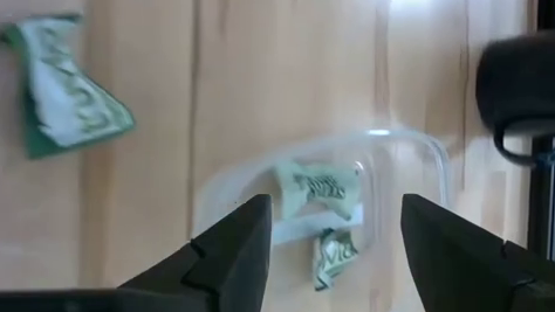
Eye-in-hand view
[request] what is distance between the spot at <94, 5> and the spot at <54, 260>
[A] 19 centimeters
[B] 3 centimeters
[C] 5 centimeters
[D] 10 centimeters
[reply] D
[request] So how far is the spot at <237, 212> from the bin @ <406, 175>?
[A] 5 centimeters
[B] 20 centimeters
[C] 2 centimeters
[D] 10 centimeters
[reply] B
[request] In this photo, does the bin @ <406, 175> lie less than 20 centimeters from the point the shot was taken from?
[A] Yes
[B] No
[reply] B
[request] Measure how far the spot at <464, 138> and the spot at <104, 15> are from each other.
[A] 3 centimeters
[B] 12 centimeters
[C] 6 centimeters
[D] 27 centimeters
[reply] D
[request] camera to the spot at <104, 15> distance pls
[A] 15 centimeters
[B] 9 centimeters
[C] 28 centimeters
[reply] A
[request] how far is the spot at <338, 227> from the spot at <294, 184> in real life
[A] 8 centimeters
[B] 4 centimeters
[reply] B
[request] Does the spot at <94, 5> sit beyond the 8 centimeters mark from the camera?
[A] Yes
[B] No
[reply] A
